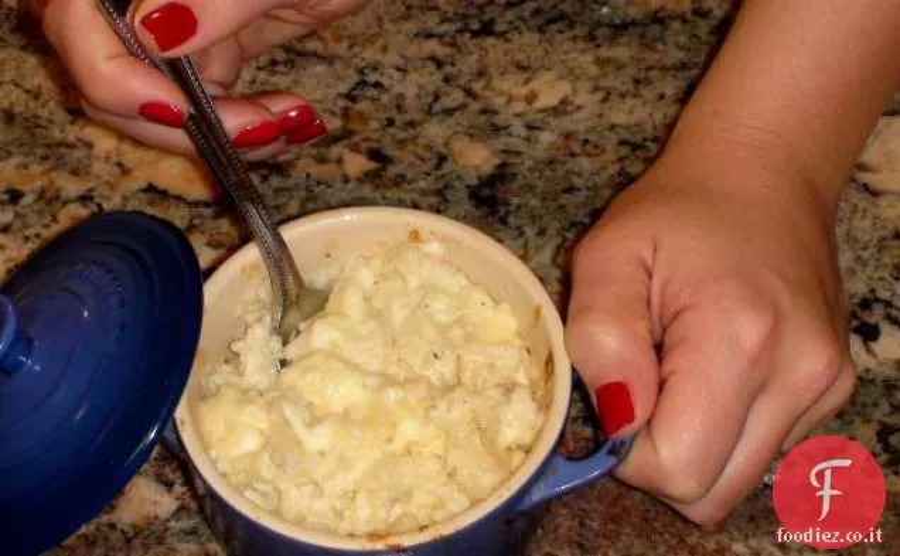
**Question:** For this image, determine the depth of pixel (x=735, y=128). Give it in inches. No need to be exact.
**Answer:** 19

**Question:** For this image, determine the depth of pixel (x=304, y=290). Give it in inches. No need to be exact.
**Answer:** 19

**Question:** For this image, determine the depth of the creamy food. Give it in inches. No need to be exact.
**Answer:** 18

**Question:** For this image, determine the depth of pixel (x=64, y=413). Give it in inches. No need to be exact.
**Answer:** 16

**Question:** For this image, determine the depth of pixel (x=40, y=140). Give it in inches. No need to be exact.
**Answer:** 22

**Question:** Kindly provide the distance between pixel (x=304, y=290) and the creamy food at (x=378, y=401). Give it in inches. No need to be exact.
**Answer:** 2

